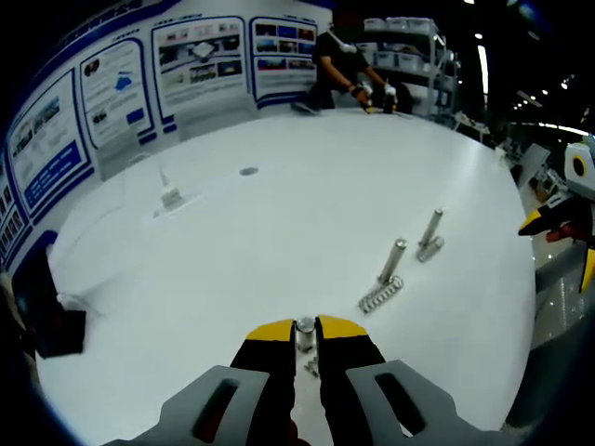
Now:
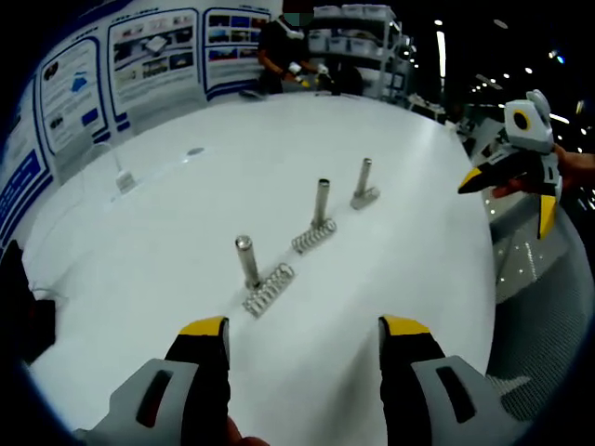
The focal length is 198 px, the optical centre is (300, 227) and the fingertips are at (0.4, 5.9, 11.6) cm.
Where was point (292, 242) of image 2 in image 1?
[359, 301]
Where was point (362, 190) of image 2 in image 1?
[427, 239]
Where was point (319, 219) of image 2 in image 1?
[387, 275]
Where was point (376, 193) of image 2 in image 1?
[441, 243]
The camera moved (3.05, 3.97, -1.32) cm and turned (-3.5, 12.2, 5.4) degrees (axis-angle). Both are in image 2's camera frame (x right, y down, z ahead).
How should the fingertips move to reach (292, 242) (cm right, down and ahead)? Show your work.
Match in image 1: (359, 301)
Lens distortion: too large to triangulate
Depth: about 20.1 cm
Right of the camera = (x - centre x) * depth / focal length = (292 - 300) * 20.1 / 198 = -0.8 cm
Down from the camera = (y - centre y) * depth / focal length = (242 - 227) * 20.1 / 198 = 1.5 cm
From the fingertips = (right, down, depth) - fingertips = (-0.8, 1.5, 20.1) - (0.4, 5.9, 11.6) = (-1.2, -4.4, 8.5) cm
If I closed now, would that point be between the fingertips? no
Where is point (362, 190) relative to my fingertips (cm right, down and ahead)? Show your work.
Match in image 1: (427, 239)
Lens distortion: too large to triangulate
Depth: about 26.2 cm
Right of the camera: about 8.5 cm
Down from the camera: about -5.2 cm
From the fingertips = (right, down, depth) - fingertips = (8.5, -5.2, 26.2) - (0.4, 5.9, 11.6) = (8.1, -11.1, 14.6) cm
If I closed now, would that point be between the fingertips? no
